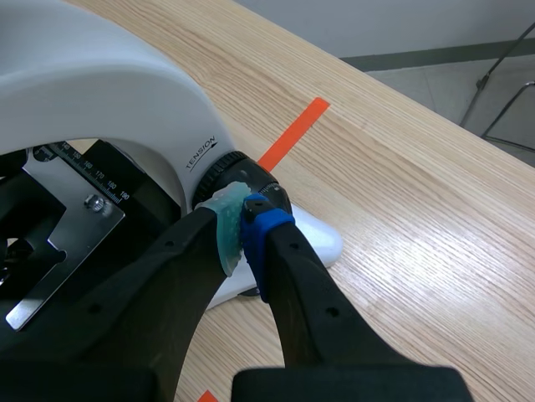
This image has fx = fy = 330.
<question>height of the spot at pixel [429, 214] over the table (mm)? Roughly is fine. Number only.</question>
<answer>0</answer>
